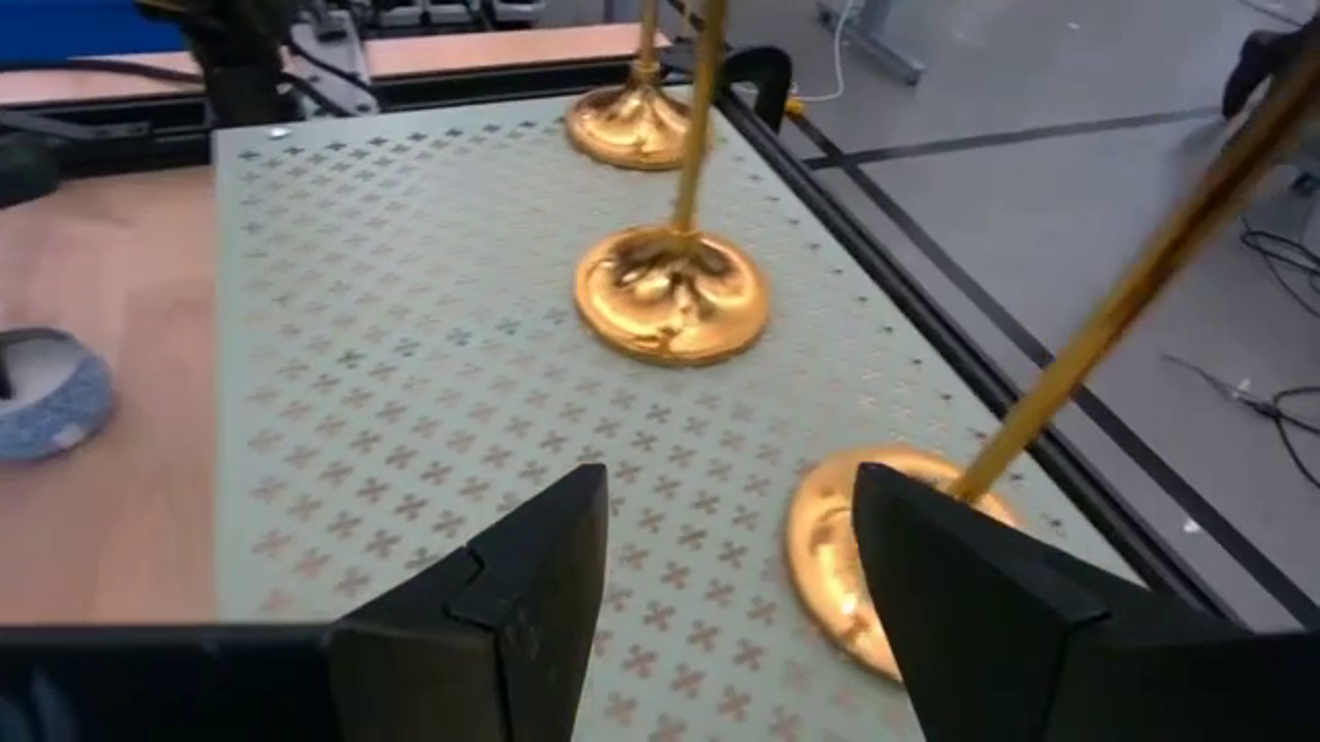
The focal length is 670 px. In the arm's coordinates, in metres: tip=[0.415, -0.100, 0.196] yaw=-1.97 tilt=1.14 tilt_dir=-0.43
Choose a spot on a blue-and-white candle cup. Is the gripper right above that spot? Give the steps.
Blue-and-white candle cup: pixel (56, 402)
Going straight down, the gripper lands at: (690, 646)
Gap right in the image: about -0.278 m
Gap up in the image: about 0.140 m
Image right, in the arm's axes = (cos(yaw), sin(yaw)) = (cos(-1.97), sin(-1.97)) = (-0.389, -0.921)
Image up, in the arm's axes = (-sin(yaw), cos(yaw)) = (0.921, -0.389)
Move = gap right * image right + gap up * image up = -0.278 * (-0.389, -0.921) + 0.140 * (0.921, -0.389) = (0.237, 0.202) m
Goal = tip + move = (0.415, -0.100) + (0.237, 0.202) = (0.652, 0.102) m
Distance to move = sqrt(0.237^2 + 0.202^2) = 0.311 m
Lined up (within 0.02 m)? 0.311 >= 0.02, so no
